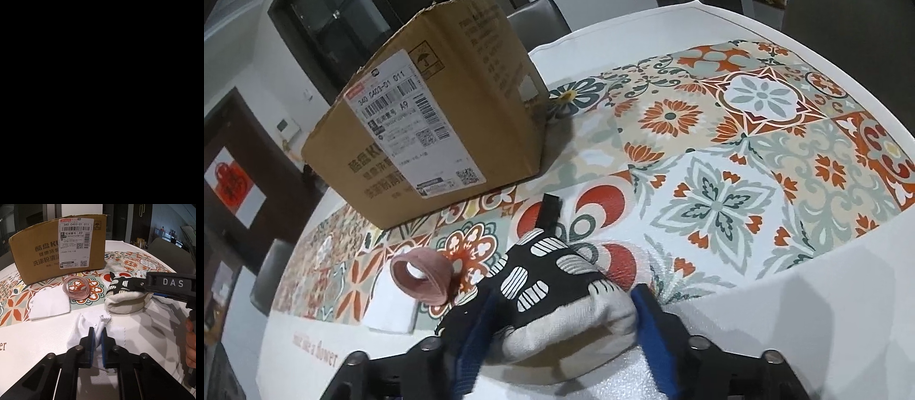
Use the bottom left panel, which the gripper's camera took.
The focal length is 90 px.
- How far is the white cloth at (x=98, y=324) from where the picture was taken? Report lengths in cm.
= 13.1
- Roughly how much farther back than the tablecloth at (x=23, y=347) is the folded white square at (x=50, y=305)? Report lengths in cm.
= 5.6
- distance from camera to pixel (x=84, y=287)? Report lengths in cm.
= 19.5
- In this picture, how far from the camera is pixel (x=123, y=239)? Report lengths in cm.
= 232.2
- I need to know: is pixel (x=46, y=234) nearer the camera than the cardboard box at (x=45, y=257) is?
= yes
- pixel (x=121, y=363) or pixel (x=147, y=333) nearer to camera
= pixel (x=121, y=363)
